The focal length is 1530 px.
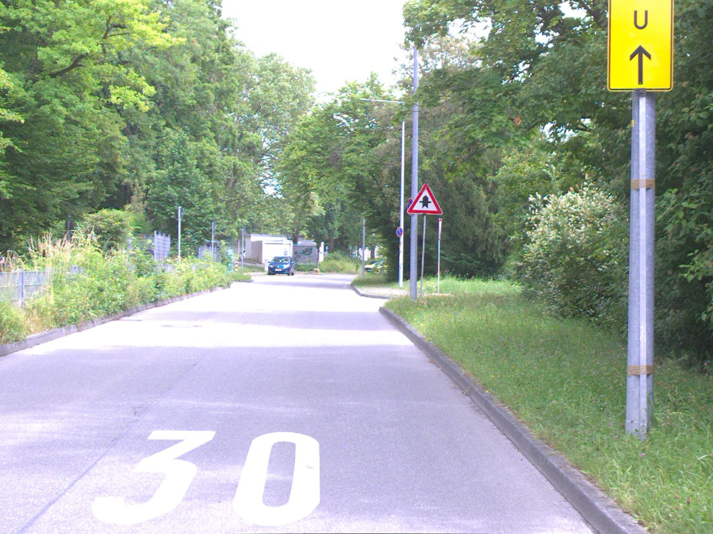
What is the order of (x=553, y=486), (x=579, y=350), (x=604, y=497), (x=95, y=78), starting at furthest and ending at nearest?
(x=95, y=78), (x=579, y=350), (x=553, y=486), (x=604, y=497)

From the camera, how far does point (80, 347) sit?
70.5 ft

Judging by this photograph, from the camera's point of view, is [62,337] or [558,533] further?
[62,337]

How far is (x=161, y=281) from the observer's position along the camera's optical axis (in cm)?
3629

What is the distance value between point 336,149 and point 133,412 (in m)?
66.8

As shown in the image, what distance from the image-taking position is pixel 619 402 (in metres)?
11.5

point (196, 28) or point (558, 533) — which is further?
point (196, 28)

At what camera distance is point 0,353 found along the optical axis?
61.1 ft

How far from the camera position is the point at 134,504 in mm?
8871

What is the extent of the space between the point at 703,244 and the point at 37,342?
1046 centimetres

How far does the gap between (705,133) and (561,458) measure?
4620mm

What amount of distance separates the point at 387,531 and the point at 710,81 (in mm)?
5739

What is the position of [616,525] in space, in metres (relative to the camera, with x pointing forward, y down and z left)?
(7.87, 1.32, -1.34)

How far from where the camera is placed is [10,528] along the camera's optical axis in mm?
8059

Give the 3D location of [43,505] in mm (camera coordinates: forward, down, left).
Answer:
(8690, 1349, 1783)

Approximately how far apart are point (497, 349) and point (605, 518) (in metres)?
9.41

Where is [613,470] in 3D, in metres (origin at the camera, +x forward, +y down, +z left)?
(8.89, 1.18, -1.50)

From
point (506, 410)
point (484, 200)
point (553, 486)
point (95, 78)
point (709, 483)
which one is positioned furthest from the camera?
point (484, 200)

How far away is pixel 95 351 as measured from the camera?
66.8ft

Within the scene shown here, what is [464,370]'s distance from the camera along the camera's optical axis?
17336 millimetres

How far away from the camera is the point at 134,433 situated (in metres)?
12.0

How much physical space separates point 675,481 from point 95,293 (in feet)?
65.5

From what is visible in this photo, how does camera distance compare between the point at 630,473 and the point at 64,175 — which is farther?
the point at 64,175
